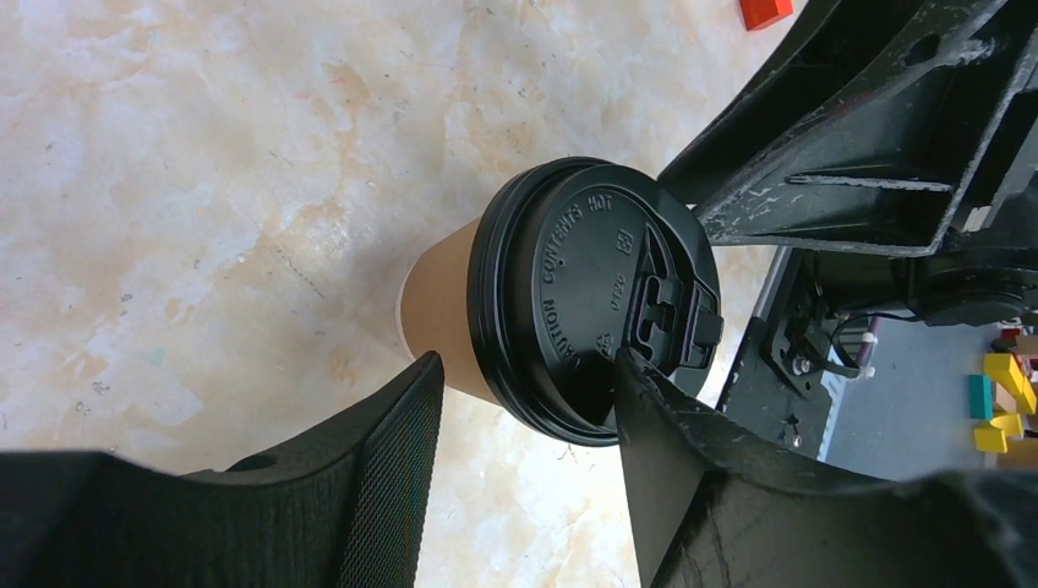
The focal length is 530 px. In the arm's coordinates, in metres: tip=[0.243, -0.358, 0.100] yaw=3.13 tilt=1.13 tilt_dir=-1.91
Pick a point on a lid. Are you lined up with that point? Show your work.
Lid: pixel (588, 294)
Going straight down, the gripper lands at: (527, 362)
Offset right in the picture ≈ 0.010 m
Offset up in the picture ≈ 0.018 m
Picture right, in the arm's axes = (cos(yaw), sin(yaw)) = (cos(3.13), sin(3.13)) = (-1.000, 0.012)
Picture up, in the arm's axes = (-sin(yaw), cos(yaw)) = (-0.012, -1.000)
Move = offset right × picture right + offset up × picture up = 0.010 × (-1.000, 0.012) + 0.018 × (-0.012, -1.000) = (-0.010, -0.018) m
New position = tip + move = (0.243, -0.358) + (-0.010, -0.018) = (0.233, -0.376) m
Length of the move = √((-0.010)² + (-0.018)²) = 0.021 m
Lined up (within 0.02 m)? 0.021 ≥ 0.02, so no
